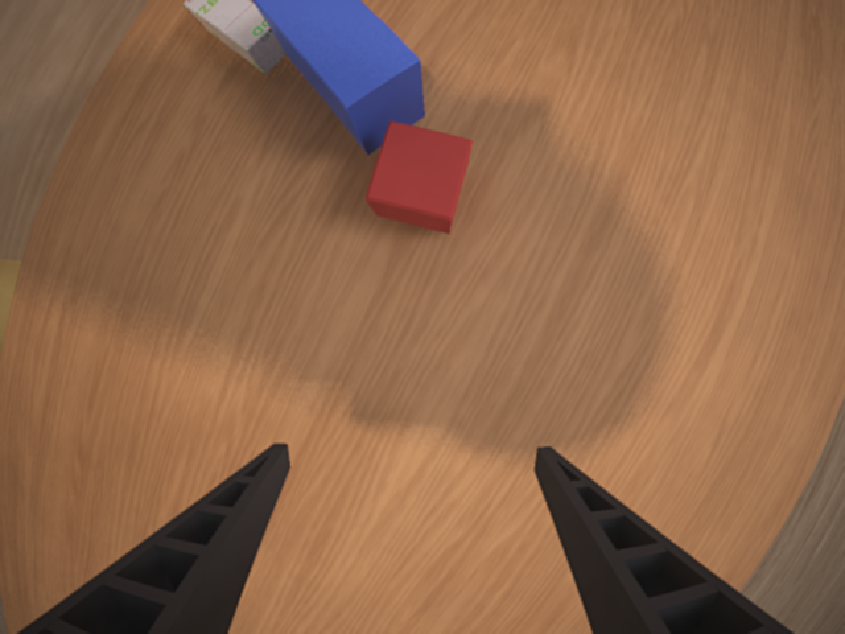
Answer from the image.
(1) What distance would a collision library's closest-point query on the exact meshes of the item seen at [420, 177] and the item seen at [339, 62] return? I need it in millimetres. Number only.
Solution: 6
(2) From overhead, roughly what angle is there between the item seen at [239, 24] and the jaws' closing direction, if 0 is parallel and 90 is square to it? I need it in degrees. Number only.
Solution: 42
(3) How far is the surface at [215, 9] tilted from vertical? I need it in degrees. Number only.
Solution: 90
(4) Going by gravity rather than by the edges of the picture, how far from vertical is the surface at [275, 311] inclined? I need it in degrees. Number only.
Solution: 90
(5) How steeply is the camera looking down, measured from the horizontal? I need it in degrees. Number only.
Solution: 87
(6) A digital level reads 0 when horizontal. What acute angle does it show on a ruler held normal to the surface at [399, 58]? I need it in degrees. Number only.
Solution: 90
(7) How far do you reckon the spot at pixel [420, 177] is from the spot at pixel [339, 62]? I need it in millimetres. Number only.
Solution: 57
